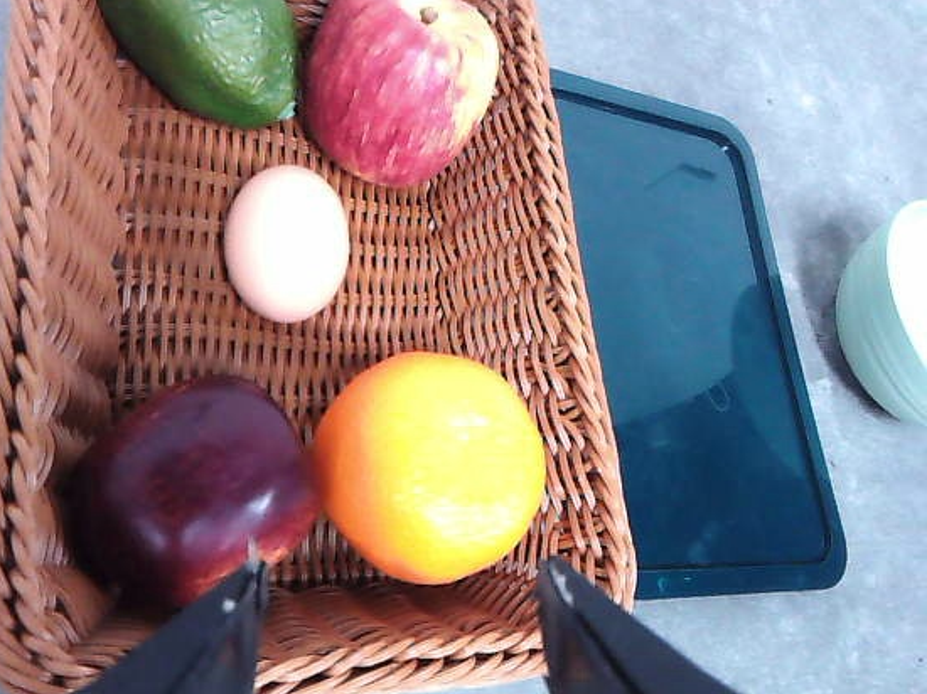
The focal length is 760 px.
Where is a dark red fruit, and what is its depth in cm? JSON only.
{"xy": [194, 487], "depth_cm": 20.1}
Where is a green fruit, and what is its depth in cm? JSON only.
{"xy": [206, 51], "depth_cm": 26.7}
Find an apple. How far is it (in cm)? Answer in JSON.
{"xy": [403, 81], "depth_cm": 27.1}
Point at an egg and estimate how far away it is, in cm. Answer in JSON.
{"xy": [289, 243], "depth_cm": 26.3}
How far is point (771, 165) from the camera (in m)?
0.479
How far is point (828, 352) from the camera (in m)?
0.447
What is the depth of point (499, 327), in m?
0.304
